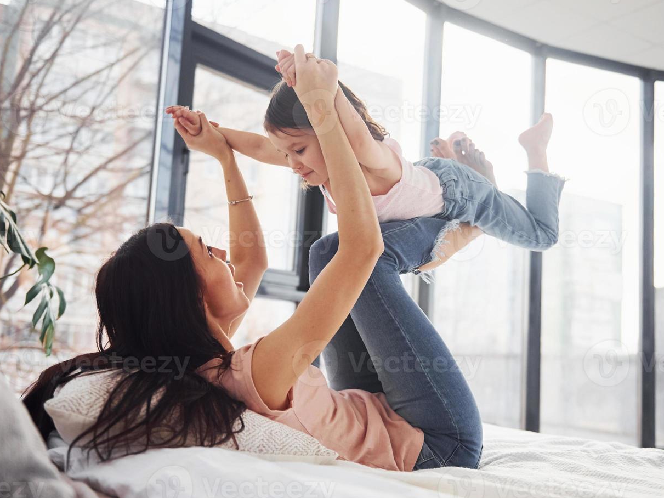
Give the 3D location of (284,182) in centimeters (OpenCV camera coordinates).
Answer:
(-23, -32, 293)

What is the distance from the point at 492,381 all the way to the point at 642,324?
3.77ft

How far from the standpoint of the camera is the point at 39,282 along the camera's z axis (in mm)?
1527

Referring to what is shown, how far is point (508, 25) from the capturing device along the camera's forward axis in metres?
3.80

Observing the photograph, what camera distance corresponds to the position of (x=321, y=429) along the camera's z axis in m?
1.05

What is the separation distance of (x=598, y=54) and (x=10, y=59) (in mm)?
3621

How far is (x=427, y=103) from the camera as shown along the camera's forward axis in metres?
3.50

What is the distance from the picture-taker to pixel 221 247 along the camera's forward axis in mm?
2547

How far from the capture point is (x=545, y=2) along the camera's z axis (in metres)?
3.47

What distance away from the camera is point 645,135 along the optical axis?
161 inches

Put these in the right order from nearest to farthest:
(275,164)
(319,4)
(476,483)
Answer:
(476,483)
(275,164)
(319,4)

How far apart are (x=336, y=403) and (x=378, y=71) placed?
100 inches

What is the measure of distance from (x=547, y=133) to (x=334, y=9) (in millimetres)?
1654

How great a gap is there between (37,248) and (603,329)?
3.40m

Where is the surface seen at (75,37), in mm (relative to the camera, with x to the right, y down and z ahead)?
(-947, -782, 2247)

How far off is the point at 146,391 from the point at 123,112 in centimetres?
179

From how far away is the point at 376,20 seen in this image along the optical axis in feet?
10.9

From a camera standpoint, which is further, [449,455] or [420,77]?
[420,77]

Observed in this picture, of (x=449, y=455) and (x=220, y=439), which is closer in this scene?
(x=220, y=439)

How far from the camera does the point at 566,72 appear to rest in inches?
161

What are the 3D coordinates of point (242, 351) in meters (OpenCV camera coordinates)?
(-0.15, 0.17, 1.01)

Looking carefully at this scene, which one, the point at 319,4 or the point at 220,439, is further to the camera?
the point at 319,4

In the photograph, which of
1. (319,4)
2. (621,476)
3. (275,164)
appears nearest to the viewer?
(621,476)
